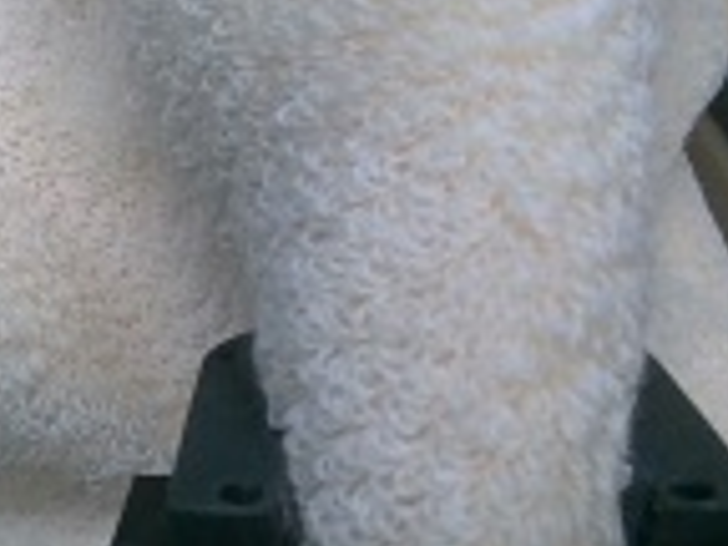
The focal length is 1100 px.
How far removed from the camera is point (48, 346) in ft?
0.434

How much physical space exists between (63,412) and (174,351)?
0.68 inches

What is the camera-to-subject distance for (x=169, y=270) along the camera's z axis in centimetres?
12.8

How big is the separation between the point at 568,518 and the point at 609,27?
43 millimetres

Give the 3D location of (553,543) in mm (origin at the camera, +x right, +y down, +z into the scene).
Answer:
(14, 20, 81)

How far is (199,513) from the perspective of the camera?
7.8 centimetres

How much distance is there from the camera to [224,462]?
85 millimetres

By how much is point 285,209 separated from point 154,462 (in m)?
0.053

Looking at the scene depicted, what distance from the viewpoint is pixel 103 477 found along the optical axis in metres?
0.141

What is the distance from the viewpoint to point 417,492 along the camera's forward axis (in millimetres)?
83

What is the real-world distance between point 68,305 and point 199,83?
3.9 cm

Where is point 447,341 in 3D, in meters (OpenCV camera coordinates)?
(0.006, 0.006, 0.087)

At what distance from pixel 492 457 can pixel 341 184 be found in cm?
2.7

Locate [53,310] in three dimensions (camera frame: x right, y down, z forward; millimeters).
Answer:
(-38, 5, 132)

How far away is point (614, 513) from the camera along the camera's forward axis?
0.084 meters

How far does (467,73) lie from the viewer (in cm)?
9.4

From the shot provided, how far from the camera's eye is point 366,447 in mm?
86
